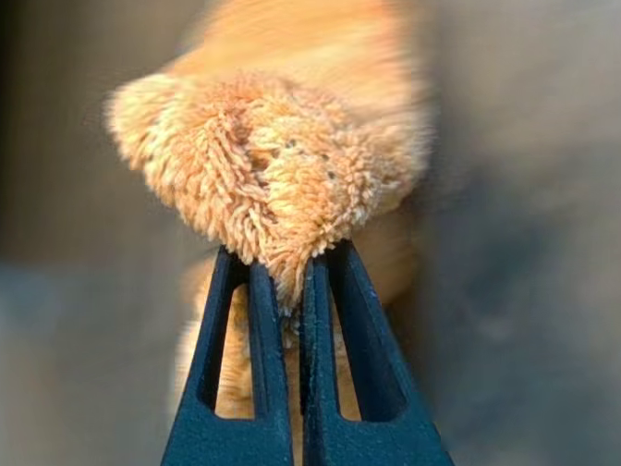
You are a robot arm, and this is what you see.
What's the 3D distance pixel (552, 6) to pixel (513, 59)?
0.017 metres
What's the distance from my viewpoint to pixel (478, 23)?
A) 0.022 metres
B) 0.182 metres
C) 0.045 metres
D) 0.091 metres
B
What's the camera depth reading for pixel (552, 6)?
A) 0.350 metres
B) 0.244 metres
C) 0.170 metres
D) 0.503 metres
C
